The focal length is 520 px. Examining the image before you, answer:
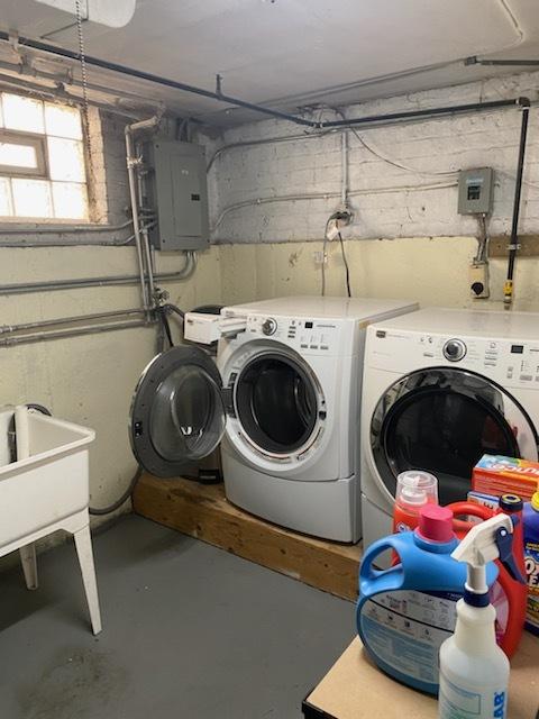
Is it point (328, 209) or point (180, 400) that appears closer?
point (180, 400)

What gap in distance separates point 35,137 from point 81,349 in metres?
1.01

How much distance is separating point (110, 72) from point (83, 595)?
219cm

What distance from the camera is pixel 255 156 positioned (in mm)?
3102

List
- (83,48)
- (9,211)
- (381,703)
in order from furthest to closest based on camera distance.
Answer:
(9,211)
(83,48)
(381,703)

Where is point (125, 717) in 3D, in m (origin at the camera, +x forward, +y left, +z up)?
(1.63, 0.45, -1.11)

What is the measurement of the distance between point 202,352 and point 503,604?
158 centimetres

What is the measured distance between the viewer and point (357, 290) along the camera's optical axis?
9.36 ft

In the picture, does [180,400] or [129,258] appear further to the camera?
[129,258]

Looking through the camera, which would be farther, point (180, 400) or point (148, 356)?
point (148, 356)

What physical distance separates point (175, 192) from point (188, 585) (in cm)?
199

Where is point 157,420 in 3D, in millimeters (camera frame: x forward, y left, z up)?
(2092, 445, -244)

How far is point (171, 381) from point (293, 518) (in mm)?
792

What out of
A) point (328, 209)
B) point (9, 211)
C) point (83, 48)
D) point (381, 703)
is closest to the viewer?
point (381, 703)

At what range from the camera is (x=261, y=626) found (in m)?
2.01

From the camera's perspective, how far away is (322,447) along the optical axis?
6.87 feet

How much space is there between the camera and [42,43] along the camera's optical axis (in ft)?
5.98

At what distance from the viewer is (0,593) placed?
2.24 m

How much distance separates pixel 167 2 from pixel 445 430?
159 cm

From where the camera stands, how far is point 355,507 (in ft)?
7.03

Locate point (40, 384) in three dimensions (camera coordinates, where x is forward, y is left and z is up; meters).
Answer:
(2.47, 1.07, -0.12)

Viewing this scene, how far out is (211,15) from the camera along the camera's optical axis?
1.59 meters

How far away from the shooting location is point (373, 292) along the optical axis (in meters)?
2.80
